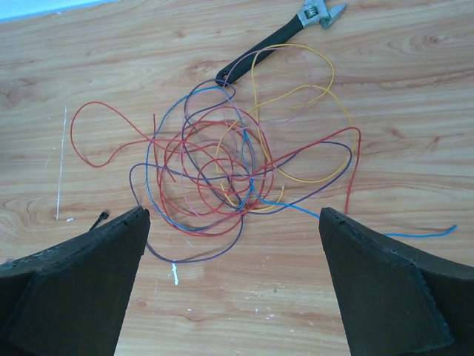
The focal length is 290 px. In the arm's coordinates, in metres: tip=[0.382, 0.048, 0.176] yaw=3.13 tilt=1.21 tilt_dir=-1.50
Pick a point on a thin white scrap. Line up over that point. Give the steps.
Thin white scrap: at (173, 268)
Spot straight below the gripper: (262, 245)
Offset right in the picture: about -0.098 m
Offset up in the picture: about -0.022 m
Picture right, in the arm's axes = (cos(yaw), sin(yaw)) = (cos(3.13), sin(3.13)) = (-1.000, 0.012)
Picture up, in the arm's axes = (-sin(yaw), cos(yaw)) = (-0.012, -1.000)
Move = offset right * picture right + offset up * picture up = -0.098 * (-1.000, 0.012) + (-0.022) * (-0.012, -1.000) = (0.098, 0.021) m
New position = tip + move = (0.382, 0.048) + (0.098, 0.021) = (0.480, 0.069) m
Length of the move = sqrt(0.098^2 + 0.021^2) = 0.100 m
Already lined up (within 0.02 m)? 0.100 >= 0.02, so no
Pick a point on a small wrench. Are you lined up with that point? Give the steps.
Small wrench: at (313, 12)
Spot straight below the gripper: (262, 245)
Offset right in the picture: about 0.076 m
Offset up in the picture: about 0.281 m
Picture right, in the arm's axes = (cos(yaw), sin(yaw)) = (cos(3.13), sin(3.13)) = (-1.000, 0.012)
Picture up, in the arm's axes = (-sin(yaw), cos(yaw)) = (-0.012, -1.000)
Move = offset right * picture right + offset up * picture up = 0.076 * (-1.000, 0.012) + 0.281 * (-0.012, -1.000) = (-0.079, -0.280) m
New position = tip + move = (0.382, 0.048) + (-0.079, -0.280) = (0.303, -0.232) m
Length of the move = sqrt((-0.079)^2 + (-0.280)^2) = 0.291 m
Lined up (within 0.02 m)? 0.291 >= 0.02, so no
